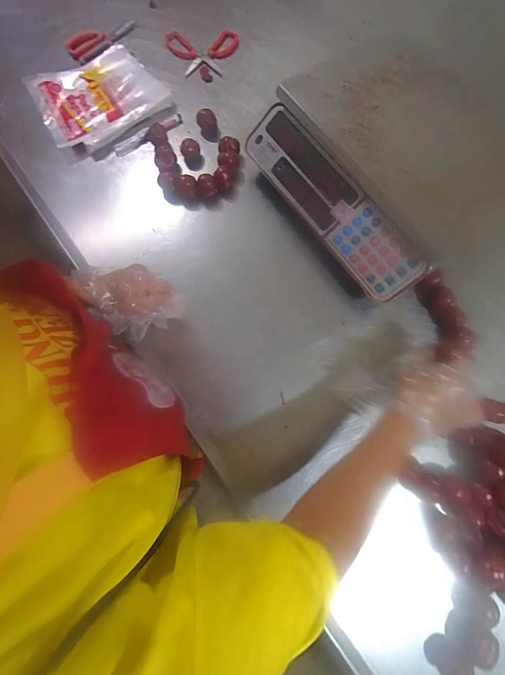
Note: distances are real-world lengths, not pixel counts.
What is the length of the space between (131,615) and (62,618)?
0.03 metres

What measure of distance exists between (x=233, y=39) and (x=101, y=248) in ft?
1.69

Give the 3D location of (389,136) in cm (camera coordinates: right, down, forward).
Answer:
(20.1, -29.6, 43.0)

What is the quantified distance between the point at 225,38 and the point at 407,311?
0.65 metres

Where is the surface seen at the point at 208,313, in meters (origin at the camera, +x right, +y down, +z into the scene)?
(-0.070, -0.042, 0.491)

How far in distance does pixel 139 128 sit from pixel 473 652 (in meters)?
0.91

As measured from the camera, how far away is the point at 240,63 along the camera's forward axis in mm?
597

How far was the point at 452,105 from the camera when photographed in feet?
1.42

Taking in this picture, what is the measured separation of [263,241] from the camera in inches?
20.79

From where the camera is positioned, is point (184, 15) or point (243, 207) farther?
point (184, 15)

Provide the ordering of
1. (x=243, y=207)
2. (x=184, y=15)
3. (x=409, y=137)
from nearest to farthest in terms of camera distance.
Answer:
(x=409, y=137) → (x=243, y=207) → (x=184, y=15)

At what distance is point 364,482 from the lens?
1.394 ft

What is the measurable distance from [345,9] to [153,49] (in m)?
0.43

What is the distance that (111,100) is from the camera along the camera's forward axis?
0.54 metres

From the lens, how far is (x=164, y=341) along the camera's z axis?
47.2 cm

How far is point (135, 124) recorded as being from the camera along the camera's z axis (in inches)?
21.57

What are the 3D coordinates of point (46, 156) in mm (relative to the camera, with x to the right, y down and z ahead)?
(-377, -333, 538)

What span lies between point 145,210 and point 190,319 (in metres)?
0.22

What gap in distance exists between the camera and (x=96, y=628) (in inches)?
5.87

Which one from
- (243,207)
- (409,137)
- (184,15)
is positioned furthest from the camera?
(184,15)

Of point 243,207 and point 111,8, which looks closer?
point 243,207

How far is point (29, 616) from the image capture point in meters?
0.14
